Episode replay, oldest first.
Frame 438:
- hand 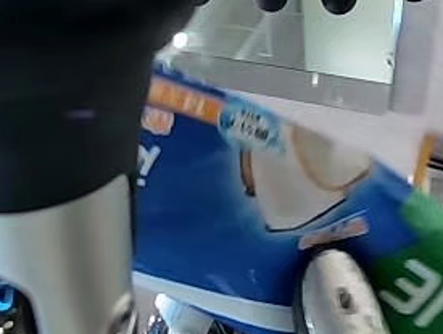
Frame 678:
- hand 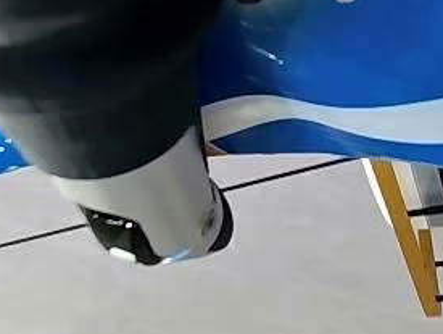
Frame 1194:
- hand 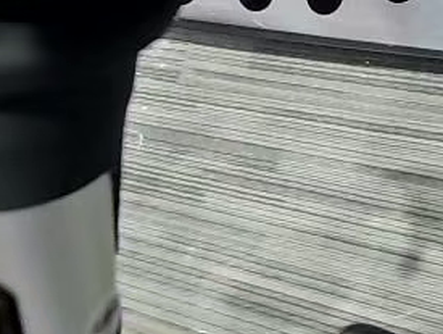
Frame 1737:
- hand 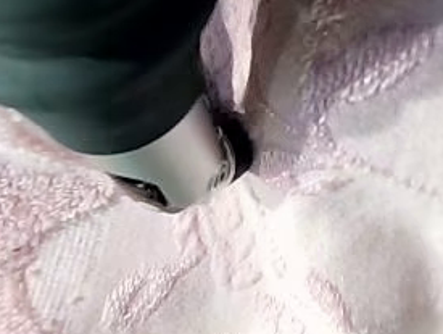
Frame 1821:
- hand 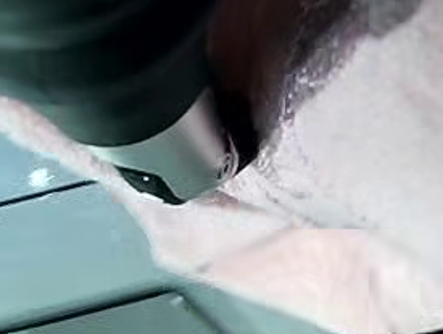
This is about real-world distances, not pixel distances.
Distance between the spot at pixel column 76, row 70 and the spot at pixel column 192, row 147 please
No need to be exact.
Roughly 4 cm.
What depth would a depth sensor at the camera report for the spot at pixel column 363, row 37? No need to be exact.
Somewhere near 11 cm.
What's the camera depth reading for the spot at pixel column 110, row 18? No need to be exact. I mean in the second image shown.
7 cm from the camera.
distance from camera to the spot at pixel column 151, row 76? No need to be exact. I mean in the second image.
About 7 cm from the camera.
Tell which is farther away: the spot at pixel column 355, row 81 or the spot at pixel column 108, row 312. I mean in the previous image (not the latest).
The spot at pixel column 108, row 312.
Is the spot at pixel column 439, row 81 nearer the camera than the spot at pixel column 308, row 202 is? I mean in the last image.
Yes.
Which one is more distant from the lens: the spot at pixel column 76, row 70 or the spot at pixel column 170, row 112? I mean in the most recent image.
The spot at pixel column 170, row 112 is the more distant one.
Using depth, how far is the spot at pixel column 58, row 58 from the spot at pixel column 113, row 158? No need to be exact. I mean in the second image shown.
They're about 2 cm apart.
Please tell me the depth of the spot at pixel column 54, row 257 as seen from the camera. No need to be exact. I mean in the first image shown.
I'd say 7 cm.
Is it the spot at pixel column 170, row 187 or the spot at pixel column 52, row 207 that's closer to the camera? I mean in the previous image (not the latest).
The spot at pixel column 170, row 187 is nearer.
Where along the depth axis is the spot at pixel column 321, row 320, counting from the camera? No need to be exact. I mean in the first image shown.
13 cm from the camera.
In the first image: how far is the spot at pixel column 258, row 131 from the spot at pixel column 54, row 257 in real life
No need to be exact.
Just about 8 cm.
